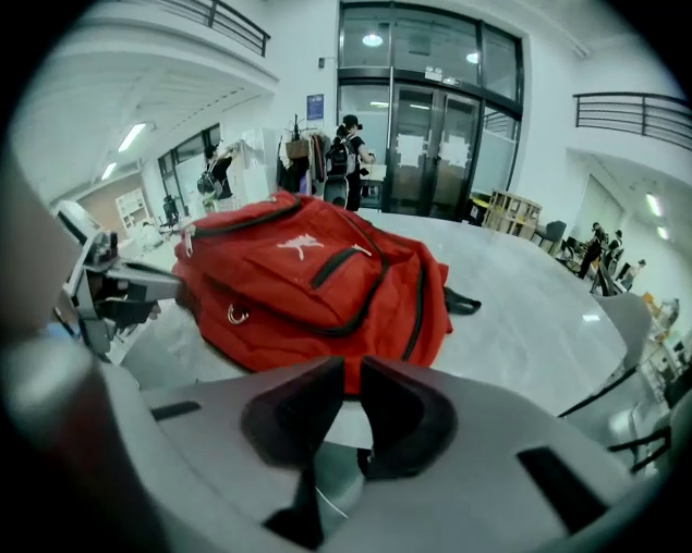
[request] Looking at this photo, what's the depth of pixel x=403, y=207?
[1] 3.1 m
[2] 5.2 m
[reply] 1
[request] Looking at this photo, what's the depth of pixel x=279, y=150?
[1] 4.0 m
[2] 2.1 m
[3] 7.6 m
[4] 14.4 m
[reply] 2
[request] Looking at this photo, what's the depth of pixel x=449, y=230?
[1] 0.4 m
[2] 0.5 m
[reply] 2
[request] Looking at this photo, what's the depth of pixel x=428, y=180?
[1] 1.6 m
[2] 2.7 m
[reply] 2
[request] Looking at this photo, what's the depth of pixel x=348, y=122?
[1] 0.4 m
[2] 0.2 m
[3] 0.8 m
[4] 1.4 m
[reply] 4
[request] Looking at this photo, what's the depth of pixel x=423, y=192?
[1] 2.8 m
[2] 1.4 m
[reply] 1
